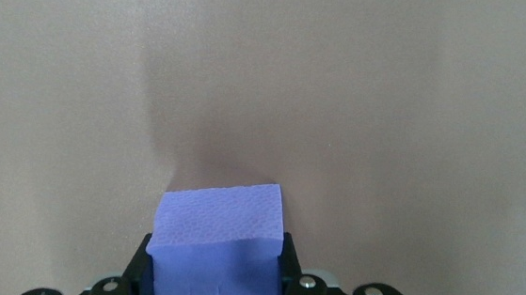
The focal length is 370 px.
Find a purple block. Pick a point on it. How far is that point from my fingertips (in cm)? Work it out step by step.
Where the fingertips would meet: pixel (218, 250), depth ≈ 16.4 cm
Purple block: pixel (217, 238), depth ≈ 13.1 cm
Ahead = object depth − fingertip depth = 13.1 − 16.4 = -3.3 cm
Right of the fingertips ≈ 0.2 cm
Down from the fingertips ≈ -1.6 cm
Total distance = √(ahead² + right² + down²) = √((-3.3)² + 0.2² + (-1.6)²) = 3.7 cm
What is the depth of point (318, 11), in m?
0.18
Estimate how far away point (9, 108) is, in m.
0.18
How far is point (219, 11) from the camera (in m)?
0.18
